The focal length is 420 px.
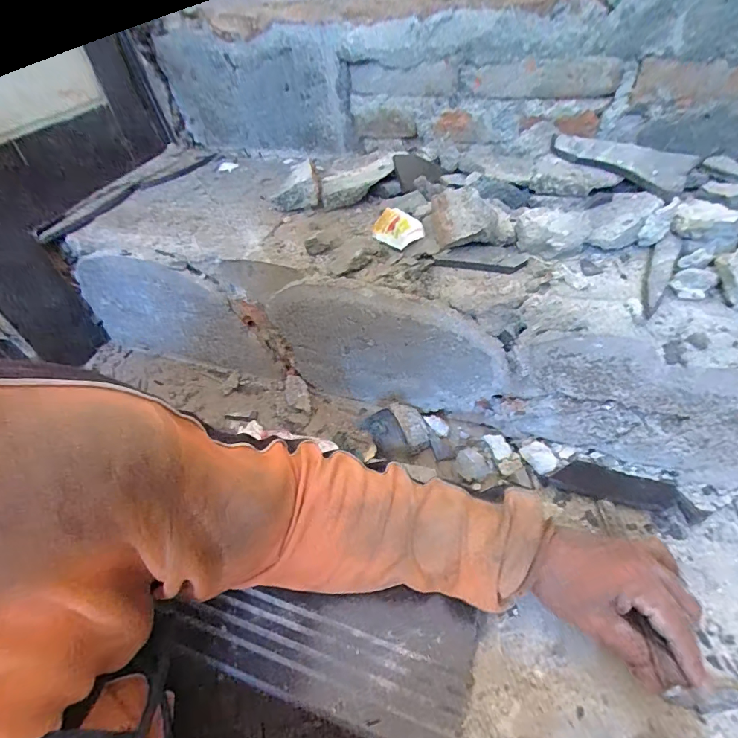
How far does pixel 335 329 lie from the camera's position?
441 millimetres

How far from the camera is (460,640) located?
1.115ft

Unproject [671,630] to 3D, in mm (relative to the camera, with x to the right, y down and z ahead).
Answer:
(199, 172, 275)

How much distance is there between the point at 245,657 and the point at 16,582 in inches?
9.47

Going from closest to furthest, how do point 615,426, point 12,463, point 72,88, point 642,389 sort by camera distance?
point 12,463 → point 642,389 → point 615,426 → point 72,88

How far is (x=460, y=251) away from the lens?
1.291ft

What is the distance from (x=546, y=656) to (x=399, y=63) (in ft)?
2.038

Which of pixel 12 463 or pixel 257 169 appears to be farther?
pixel 257 169

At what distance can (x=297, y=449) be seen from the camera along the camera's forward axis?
374 mm

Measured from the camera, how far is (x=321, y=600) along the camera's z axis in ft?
1.201

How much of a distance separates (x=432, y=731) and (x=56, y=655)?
0.253 meters

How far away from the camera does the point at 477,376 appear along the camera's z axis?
1.356ft

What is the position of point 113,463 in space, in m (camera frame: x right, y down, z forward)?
(-0.114, 0.042, 0.187)

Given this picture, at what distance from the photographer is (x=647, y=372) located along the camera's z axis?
33.8 centimetres

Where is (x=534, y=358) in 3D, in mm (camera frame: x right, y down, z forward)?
(147, -10, 370)

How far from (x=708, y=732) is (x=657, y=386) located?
9.65 inches

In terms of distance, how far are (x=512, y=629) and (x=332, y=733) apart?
24.8 centimetres

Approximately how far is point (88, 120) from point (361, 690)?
71.0 cm

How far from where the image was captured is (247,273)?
0.450 meters

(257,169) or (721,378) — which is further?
(257,169)

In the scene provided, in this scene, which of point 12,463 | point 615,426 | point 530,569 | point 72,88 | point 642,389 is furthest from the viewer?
point 72,88

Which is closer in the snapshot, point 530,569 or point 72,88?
point 530,569

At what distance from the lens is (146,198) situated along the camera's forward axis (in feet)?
1.831
